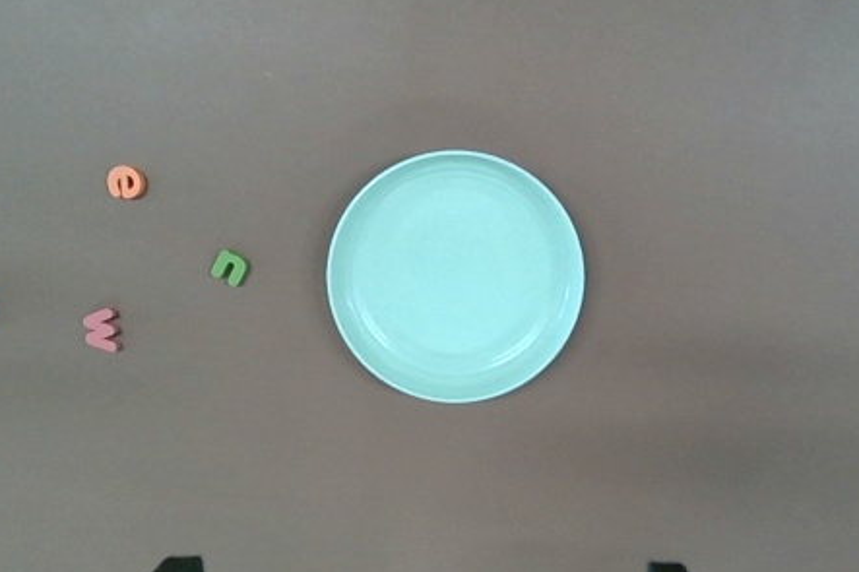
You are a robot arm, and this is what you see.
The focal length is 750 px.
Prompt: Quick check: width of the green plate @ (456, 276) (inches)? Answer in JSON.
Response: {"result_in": 7.8}

